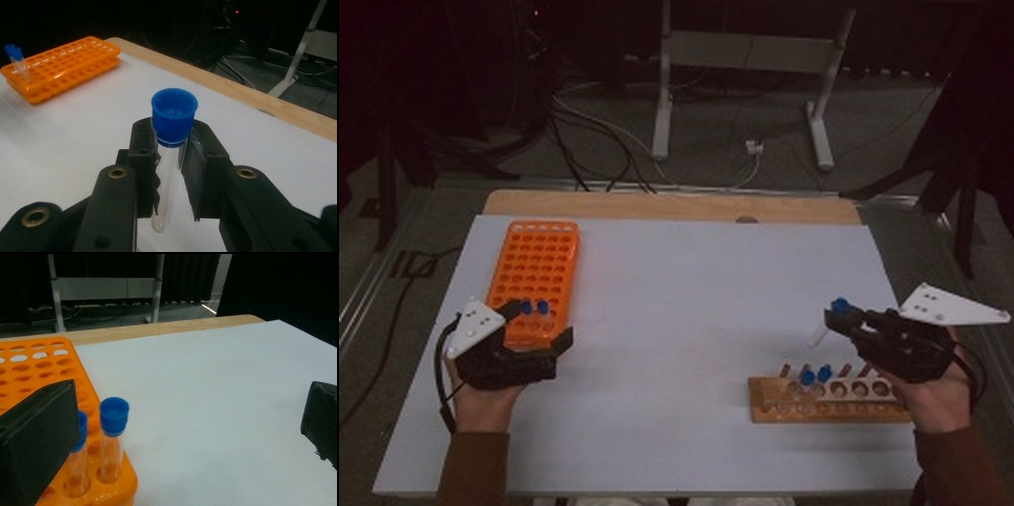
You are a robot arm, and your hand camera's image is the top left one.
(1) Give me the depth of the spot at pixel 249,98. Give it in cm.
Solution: It's 51.8 cm away.
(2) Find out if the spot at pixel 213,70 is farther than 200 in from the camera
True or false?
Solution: false
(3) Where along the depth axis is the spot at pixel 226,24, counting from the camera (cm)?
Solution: Roughly 187.4 cm.
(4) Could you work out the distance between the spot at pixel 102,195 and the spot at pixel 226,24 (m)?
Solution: That's roughly 2.052 m.
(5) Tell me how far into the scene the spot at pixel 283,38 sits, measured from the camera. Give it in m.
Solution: It's 1.910 m away.
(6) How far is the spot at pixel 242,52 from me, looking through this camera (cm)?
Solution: 211.2 cm or so.
